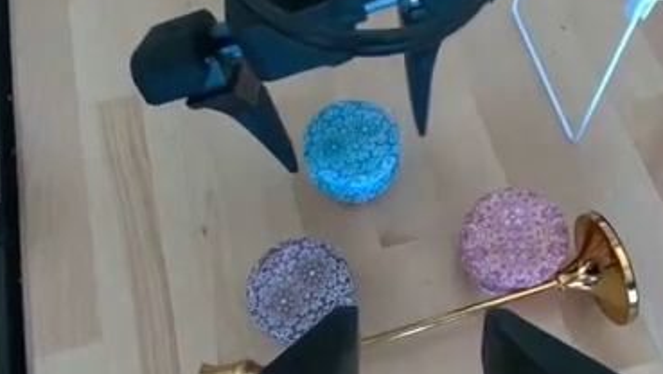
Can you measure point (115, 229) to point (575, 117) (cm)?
I get 33 cm.
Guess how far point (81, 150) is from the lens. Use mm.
Close to 440 mm.
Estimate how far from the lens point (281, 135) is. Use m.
Roughly 0.35 m from the viewpoint.
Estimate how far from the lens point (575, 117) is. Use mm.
Approximately 406 mm.
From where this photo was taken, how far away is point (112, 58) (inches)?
Depth: 19 in.
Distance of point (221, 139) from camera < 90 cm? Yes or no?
yes
